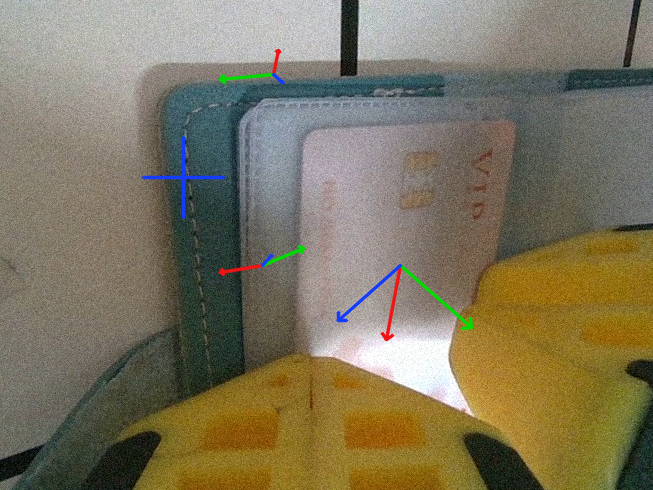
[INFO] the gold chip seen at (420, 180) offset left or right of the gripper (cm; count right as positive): +2
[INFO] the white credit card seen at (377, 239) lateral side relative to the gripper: right
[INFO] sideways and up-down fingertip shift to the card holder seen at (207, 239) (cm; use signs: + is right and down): (-2, -3)
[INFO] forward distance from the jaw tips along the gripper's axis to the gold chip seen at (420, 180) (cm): 2
